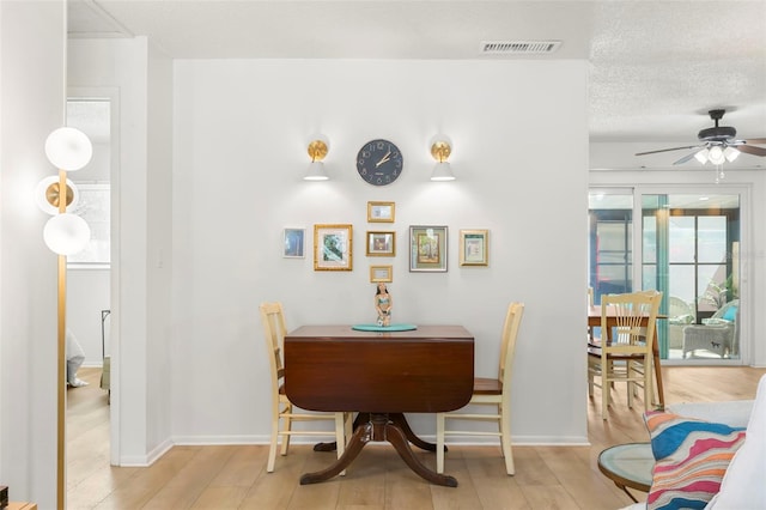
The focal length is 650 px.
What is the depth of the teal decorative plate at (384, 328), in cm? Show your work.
Edges: (351, 327), (417, 327)
Real size ≈ 34.8 cm
Size in pixels = 417 - 351 = 66 px
Distance from the camera = focal length × real size / size in pixels = 650 × 34.8 / 66 = 342.7 cm
